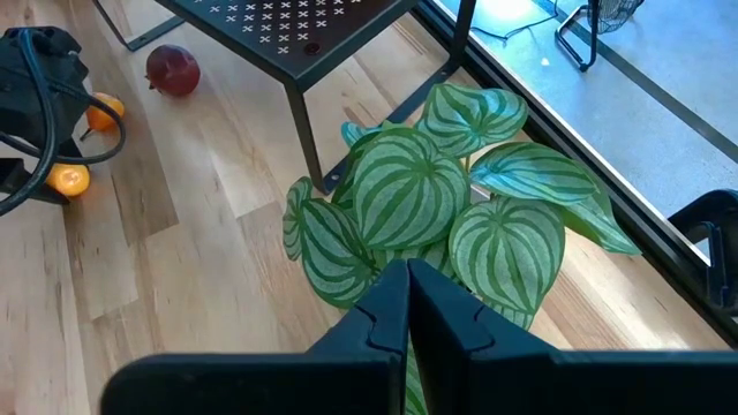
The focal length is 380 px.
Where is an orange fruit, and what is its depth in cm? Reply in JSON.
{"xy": [67, 179], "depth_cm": 31.8}
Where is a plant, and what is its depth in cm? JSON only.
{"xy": [400, 213], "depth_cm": 18.0}
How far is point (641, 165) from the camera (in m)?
1.368
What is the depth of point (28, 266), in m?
0.300
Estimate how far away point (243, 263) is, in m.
0.300
